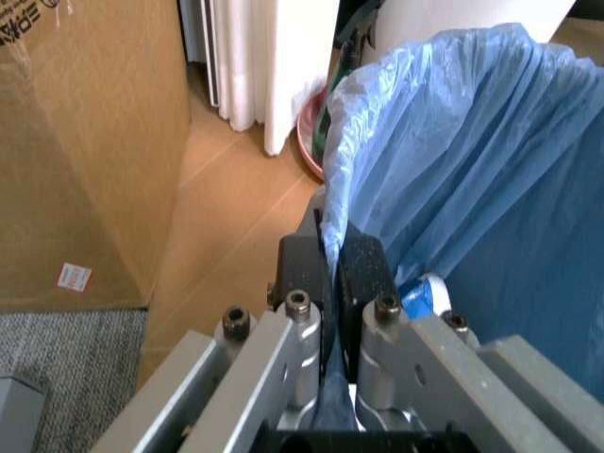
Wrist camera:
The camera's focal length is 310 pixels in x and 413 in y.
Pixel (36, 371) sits 404 millimetres from the camera.
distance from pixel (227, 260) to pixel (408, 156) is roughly 353 millimetres
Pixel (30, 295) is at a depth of 396 millimetres.
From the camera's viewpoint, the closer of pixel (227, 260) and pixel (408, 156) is pixel (408, 156).
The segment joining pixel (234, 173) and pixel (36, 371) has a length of 353 millimetres.
